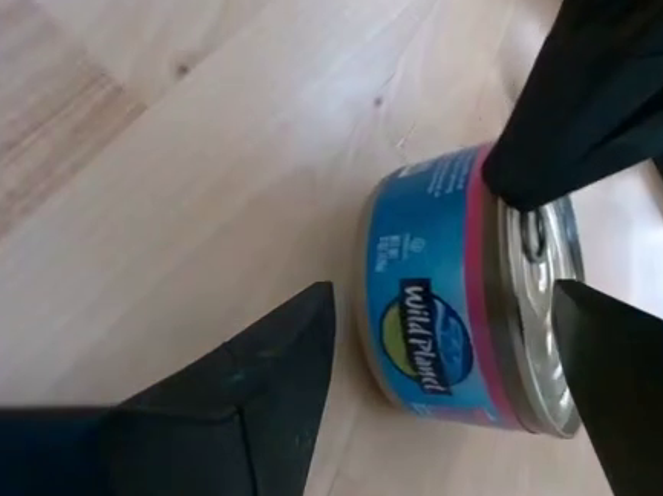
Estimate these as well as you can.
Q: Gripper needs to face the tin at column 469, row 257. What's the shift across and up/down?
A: Move the gripper 0.7 centimetres to the right and 0.8 centimetres up.
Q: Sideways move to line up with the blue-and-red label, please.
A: Approximately 0.2 centimetres to the left.
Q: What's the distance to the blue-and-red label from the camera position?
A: About 12.1 centimetres.
